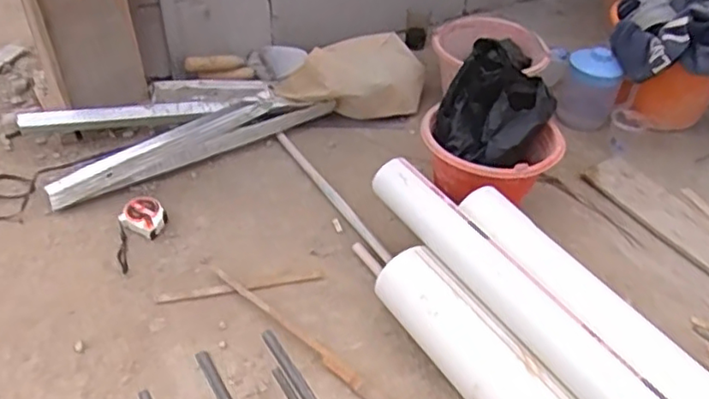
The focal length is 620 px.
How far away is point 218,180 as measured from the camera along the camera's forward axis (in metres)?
1.325

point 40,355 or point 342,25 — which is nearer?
point 40,355

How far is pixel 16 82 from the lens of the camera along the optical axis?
5.366ft

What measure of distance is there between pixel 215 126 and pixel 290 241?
10.47 inches

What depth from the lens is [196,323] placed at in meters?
1.019

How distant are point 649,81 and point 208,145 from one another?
38.79 inches

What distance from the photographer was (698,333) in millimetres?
1059

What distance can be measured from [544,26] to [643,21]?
0.570 metres

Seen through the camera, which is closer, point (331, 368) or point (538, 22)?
point (331, 368)

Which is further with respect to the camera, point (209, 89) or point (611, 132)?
point (611, 132)

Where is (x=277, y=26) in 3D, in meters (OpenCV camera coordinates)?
(-0.198, -0.446, 1.611)

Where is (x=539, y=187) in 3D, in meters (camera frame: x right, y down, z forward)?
(0.402, -0.027, 1.358)

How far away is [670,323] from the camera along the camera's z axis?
107.1 centimetres

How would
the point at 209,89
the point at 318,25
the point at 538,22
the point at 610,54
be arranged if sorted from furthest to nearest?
the point at 538,22, the point at 318,25, the point at 610,54, the point at 209,89

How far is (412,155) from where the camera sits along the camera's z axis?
1404 mm

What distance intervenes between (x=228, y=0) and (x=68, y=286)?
789mm

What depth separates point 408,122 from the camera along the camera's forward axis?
1512 mm

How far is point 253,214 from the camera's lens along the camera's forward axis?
4.016 ft

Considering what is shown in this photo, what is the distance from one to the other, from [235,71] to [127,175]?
17.99 inches

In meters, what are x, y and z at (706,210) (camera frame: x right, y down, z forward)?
(0.754, 0.023, 1.337)

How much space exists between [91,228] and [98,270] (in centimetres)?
13.0

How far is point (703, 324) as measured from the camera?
42.04 inches

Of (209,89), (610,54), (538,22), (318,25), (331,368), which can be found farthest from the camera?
(538,22)
